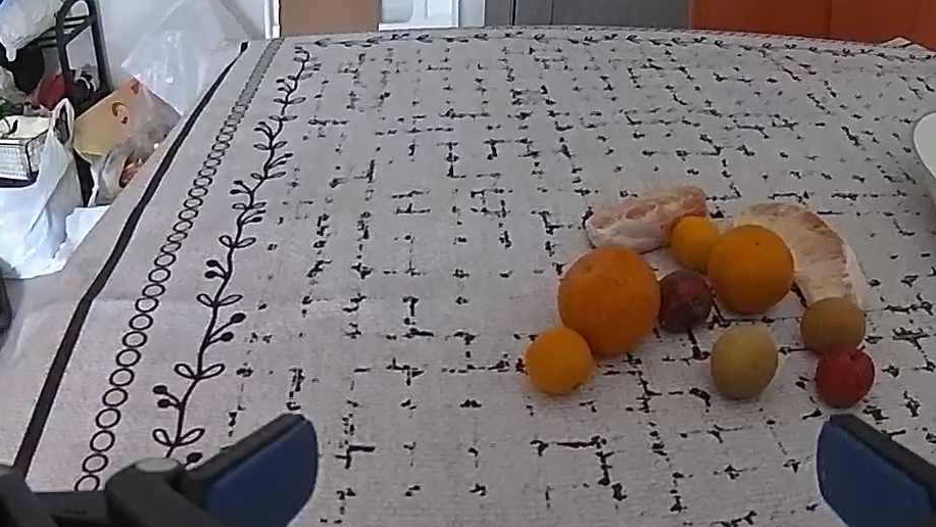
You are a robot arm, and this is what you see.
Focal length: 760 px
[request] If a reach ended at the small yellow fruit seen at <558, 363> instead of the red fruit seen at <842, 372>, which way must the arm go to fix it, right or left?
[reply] right
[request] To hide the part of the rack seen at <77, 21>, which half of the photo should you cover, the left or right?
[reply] left
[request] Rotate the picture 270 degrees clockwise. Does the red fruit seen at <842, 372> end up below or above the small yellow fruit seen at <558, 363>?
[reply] above
